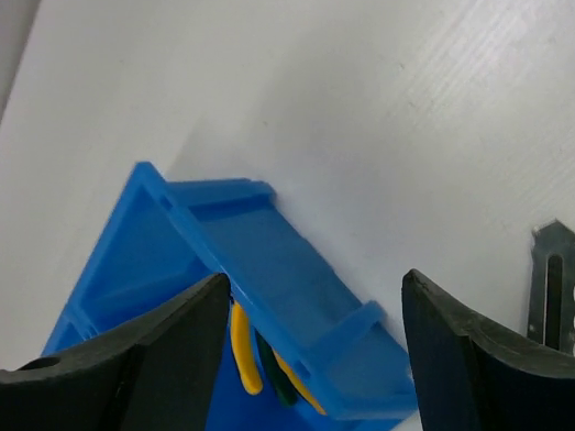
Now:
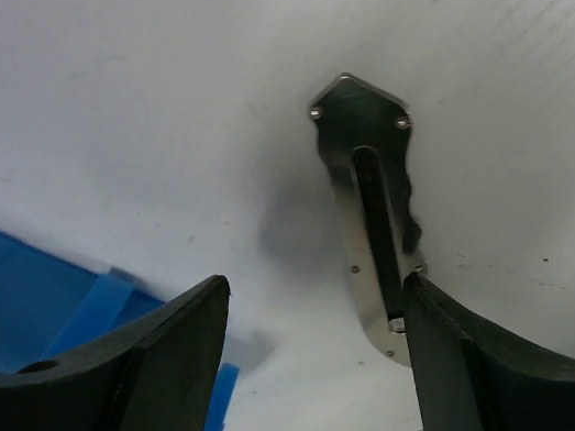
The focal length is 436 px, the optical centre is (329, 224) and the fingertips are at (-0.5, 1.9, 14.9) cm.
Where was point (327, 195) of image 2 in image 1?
[529, 277]
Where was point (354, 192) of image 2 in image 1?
[544, 279]
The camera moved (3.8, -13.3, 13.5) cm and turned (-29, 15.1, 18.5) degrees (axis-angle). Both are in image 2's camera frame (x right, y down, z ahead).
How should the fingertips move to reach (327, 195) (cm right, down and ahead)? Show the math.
Match in image 1: (529, 277)
Lens distortion: small
With the camera's turn undone = (529, 277) rotated by (29, -15.1, -18.5) degrees = (385, 3)
Shift in y = 3 − 195 = -192 px
Pixels from centre = 3 − 224 = -221 px
Depth = (focal length × move down − pixels from centre × move ahead) / shift = (436 × (-13.3) − (-221) × 13.5) / (-192) = (-5798.8 − (-2983.5)) / (-192) = -2815.3 / (-192) = 14.7 cm
Right of the camera = (x − centre x) × depth / focal length = (327 − 329) × 14.7 / 436 = -0.1 cm
Down from the camera = (y − centre y) × depth / focal length = (195 − 224) × 14.7 / 436 = -1.0 cm
From the fingertips = (right, down, depth) − fingertips = (-0.1, -1.0, 14.7) − (-0.5, 1.9, 14.9) = (0.4, -2.9, -0.2) cm
Between the fingers? no
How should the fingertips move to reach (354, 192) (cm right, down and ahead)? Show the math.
Match in image 1: (544, 279)
Lens distortion: small
With the camera's turn undone = (544, 279) rotated by (29, -15.1, -18.5) degrees = (398, 1)
Shift in y = 1 − 192 = -191 px
Pixels from centre = 1 − 224 = -223 px
Depth = (focal length × move down − pixels from centre × move ahead) / shift = (436 × (-13.3) − (-223) × 13.5) / (-191) = (-5798.8 − (-3010.5)) / (-191) = -2788.3 / (-191) = 14.6 cm
Right of the camera = (x − centre x) × depth / focal length = (354 − 329) × 14.6 / 436 = 0.8 cm
Down from the camera = (y − centre y) × depth / focal length = (192 − 224) × 14.6 / 436 = -1.1 cm
From the fingertips = (right, down, depth) − fingertips = (0.8, -1.1, 14.6) − (-0.5, 1.9, 14.9) = (1.3, -3.0, -0.3) cm
Between the fingers? no
